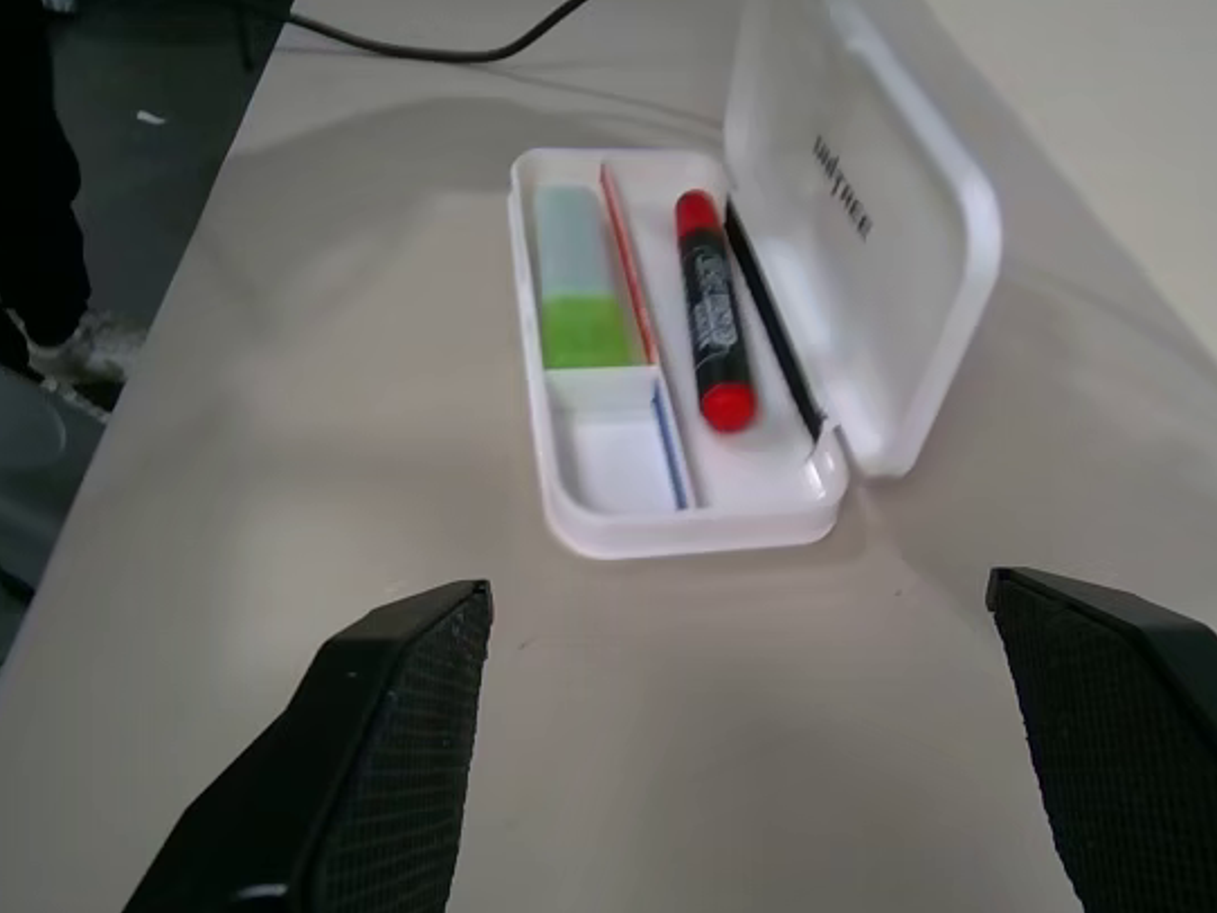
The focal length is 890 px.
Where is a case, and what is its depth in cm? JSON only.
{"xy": [862, 230], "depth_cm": 25.3}
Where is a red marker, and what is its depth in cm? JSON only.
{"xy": [718, 345], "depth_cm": 28.1}
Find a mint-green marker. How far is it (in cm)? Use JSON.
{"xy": [583, 327], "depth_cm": 28.1}
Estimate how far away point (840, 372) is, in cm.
26.9
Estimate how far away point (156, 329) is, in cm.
28.2
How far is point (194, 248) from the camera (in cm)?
30.9
